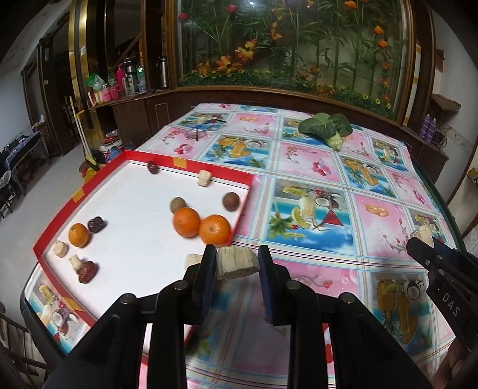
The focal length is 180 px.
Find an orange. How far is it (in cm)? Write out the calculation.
Pixel: (186, 220)
Edges: (182, 236), (189, 207)
Apparent size = sqrt((189 - 182)**2 + (236 - 207)**2) = 30 px
Actual size ~ 3.3 cm
Distance = focal length * actual size / apparent size = 180 * 3.3 / 30 = 19.8 cm
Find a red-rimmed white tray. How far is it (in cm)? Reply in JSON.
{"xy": [138, 253], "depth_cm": 18.6}
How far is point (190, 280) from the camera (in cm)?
8.1
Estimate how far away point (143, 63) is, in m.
1.036
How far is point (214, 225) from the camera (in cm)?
19.0
